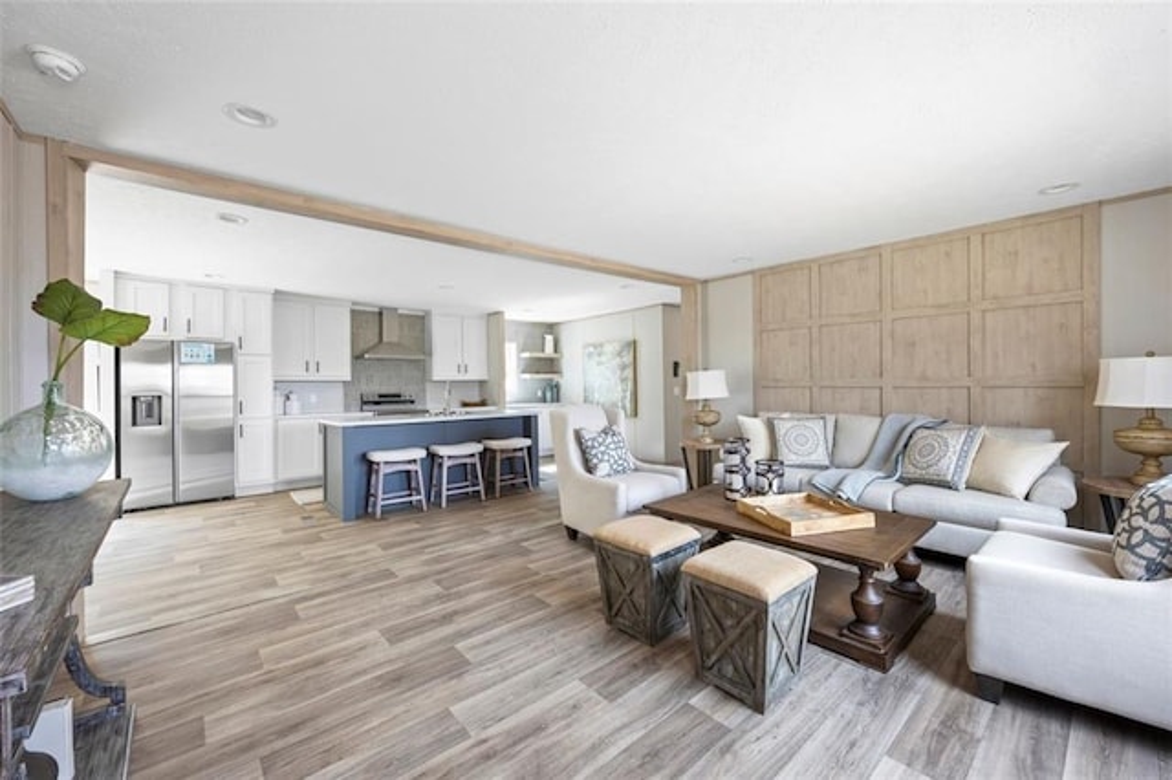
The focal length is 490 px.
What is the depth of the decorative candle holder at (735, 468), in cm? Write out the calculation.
Edge pixels: (735, 437), (738, 499)
Real size ≈ 37.4 cm
Size in the image = √((738 − 735)² + (499 − 437)²) = 62 px
Depth = focal length × real size / size in the image = 490 × 37.4 / 62 = 295.6 cm
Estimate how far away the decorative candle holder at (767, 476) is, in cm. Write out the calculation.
Edge pixels: (769, 458), (769, 494)
Real size ≈ 21.3 cm
Size in the image = 494 − 458 = 36 px
Depth = focal length × real size / size in the image = 490 × 21.3 / 36 = 289.9 cm
